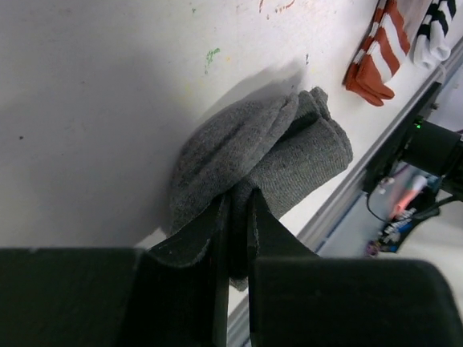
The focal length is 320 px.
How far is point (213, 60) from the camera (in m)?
0.12
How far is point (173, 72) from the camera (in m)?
0.11
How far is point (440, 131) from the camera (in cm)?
40.0
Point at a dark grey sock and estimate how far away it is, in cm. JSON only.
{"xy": [232, 143], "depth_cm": 13.0}
